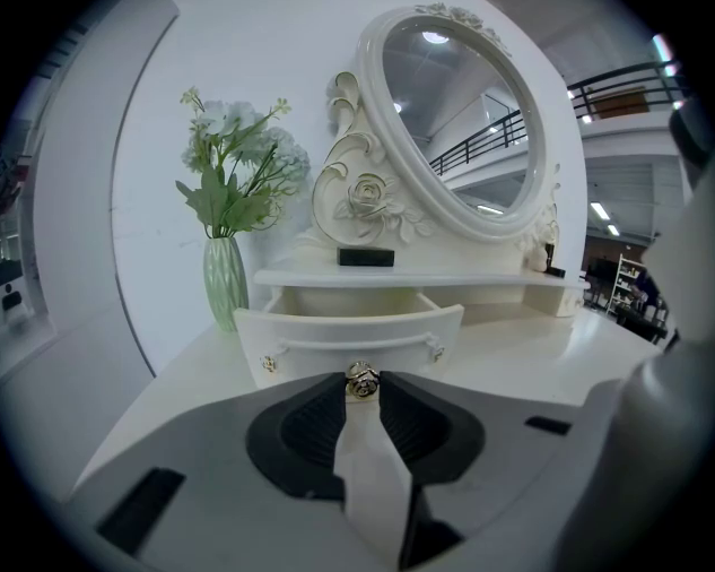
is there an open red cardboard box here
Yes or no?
no
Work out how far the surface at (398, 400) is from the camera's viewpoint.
8.0 centimeters
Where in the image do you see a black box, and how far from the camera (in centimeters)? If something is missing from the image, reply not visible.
(366, 258), 18.8 centimeters
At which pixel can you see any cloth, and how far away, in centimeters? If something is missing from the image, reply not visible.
not visible
